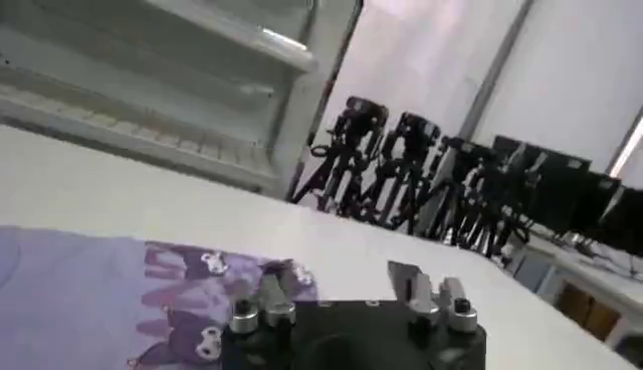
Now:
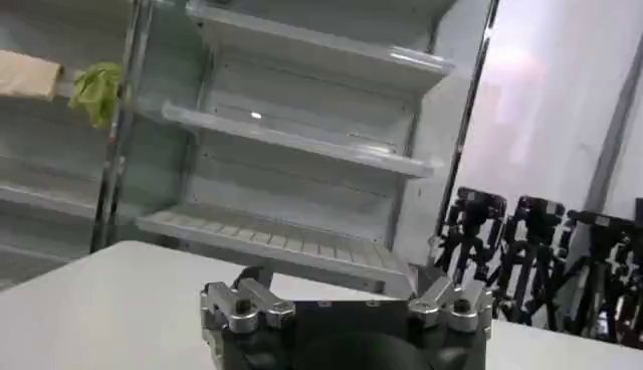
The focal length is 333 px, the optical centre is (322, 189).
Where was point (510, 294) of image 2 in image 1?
[380, 208]
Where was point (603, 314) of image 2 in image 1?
[450, 229]
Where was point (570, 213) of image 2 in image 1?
[443, 139]
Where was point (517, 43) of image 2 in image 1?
out of view
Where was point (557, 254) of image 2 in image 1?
[426, 176]
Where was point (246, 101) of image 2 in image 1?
out of view
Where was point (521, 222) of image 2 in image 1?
[401, 140]
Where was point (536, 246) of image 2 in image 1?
[409, 164]
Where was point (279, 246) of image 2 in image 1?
[125, 132]
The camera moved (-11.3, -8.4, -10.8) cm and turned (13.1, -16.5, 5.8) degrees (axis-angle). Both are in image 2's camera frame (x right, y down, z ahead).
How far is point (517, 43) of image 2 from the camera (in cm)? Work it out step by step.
In image 1: out of view, so can't triangulate
Estimated depth ~ 163.6 cm
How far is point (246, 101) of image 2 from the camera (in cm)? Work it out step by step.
In image 1: out of view, so can't triangulate
Estimated depth ~ 140.4 cm
